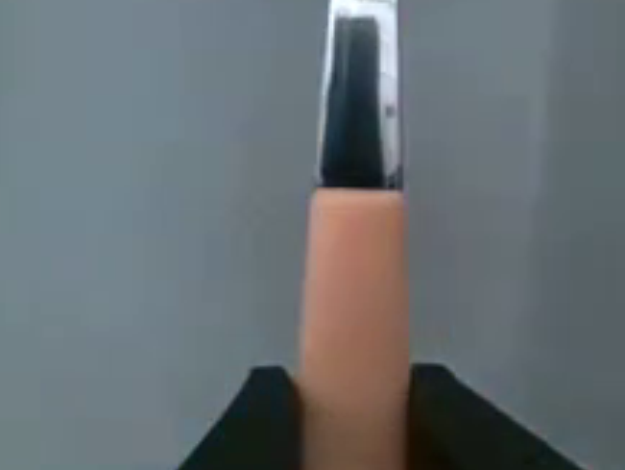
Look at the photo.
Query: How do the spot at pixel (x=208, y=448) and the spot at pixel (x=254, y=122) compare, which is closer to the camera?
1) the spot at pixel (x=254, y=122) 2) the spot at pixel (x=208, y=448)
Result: 2)
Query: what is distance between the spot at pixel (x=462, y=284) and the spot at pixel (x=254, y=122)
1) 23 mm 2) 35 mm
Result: 2)
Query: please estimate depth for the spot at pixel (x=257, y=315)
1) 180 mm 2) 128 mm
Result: 2)
